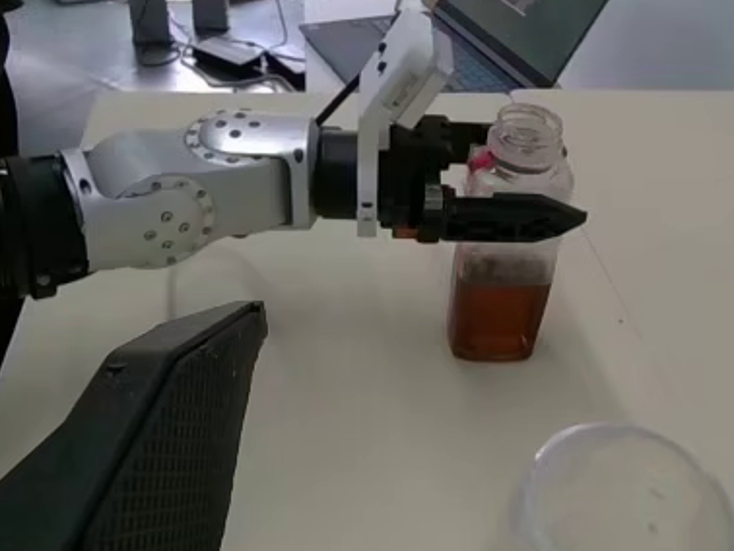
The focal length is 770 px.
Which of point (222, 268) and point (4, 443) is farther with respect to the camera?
point (222, 268)

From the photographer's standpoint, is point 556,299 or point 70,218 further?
point 556,299

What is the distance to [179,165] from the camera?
0.370 m

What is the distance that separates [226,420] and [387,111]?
29.2cm

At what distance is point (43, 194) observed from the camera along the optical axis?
0.355 meters

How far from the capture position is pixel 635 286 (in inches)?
20.57

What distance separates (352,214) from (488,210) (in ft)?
0.235

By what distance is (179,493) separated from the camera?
7.5 centimetres

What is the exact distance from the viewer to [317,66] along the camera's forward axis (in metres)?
1.118

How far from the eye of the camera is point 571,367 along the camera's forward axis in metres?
0.462

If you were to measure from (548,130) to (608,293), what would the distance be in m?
0.177

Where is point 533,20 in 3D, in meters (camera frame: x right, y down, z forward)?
(0.243, -0.373, 1.085)

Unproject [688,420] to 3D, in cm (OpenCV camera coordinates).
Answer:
(18.8, 8.5, 43.1)

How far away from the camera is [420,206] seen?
15.28 inches

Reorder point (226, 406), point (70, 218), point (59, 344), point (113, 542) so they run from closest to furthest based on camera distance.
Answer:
point (113, 542), point (226, 406), point (70, 218), point (59, 344)

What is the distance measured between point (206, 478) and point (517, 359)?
39.8 cm

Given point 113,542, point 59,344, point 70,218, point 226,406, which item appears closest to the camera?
point 113,542

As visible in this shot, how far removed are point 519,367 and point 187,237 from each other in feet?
0.689

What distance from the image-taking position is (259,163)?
0.378 m

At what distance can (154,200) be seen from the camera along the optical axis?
1.201 feet

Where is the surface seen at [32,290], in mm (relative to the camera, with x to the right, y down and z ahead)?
(-152, 7, 367)
